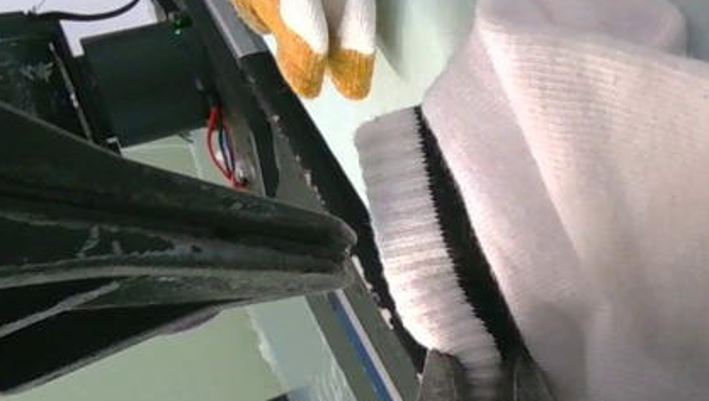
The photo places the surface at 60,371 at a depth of 15.5 centimetres.
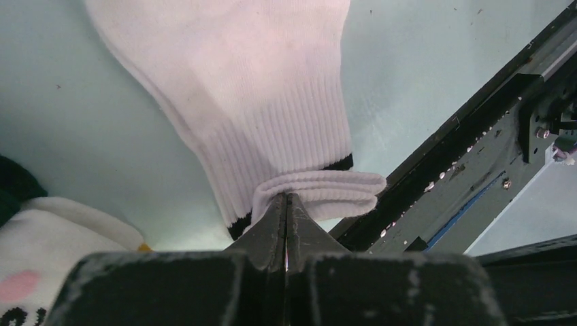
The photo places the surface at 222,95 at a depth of 11.9 centimetres.
